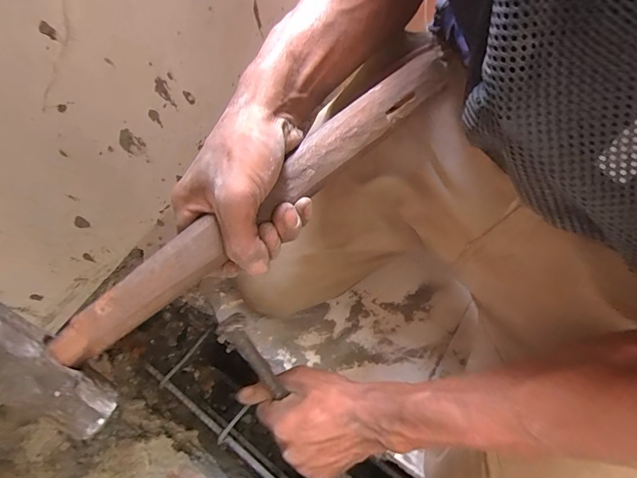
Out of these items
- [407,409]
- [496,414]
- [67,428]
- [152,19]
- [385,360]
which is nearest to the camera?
[67,428]

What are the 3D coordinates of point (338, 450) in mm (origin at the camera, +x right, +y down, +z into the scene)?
(17, 180, 330)

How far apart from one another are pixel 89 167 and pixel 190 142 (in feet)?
0.450

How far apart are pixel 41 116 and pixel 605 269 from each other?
1.579ft

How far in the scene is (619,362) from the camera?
0.252 meters

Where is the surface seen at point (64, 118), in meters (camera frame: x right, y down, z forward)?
(-0.222, -0.105, 0.322)

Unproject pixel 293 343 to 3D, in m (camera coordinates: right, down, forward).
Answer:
(-0.036, 0.147, 0.541)

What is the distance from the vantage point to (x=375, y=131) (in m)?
0.300

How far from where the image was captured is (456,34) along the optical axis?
36.4 cm

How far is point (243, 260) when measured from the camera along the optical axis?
0.249m

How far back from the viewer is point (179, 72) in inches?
16.12

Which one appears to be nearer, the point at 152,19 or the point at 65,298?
the point at 152,19

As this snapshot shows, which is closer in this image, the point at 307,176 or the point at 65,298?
the point at 307,176

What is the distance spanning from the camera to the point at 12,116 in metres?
0.284

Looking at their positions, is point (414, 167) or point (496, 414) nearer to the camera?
point (496, 414)

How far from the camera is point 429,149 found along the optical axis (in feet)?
1.254

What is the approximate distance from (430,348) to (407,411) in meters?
0.241

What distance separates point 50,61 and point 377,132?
26.2 cm

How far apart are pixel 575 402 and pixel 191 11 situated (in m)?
0.457

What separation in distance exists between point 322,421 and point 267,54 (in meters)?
0.293

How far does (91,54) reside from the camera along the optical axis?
0.319 meters

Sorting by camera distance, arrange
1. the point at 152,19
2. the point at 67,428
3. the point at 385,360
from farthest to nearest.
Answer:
the point at 385,360 > the point at 152,19 > the point at 67,428

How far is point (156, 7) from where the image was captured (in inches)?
13.56
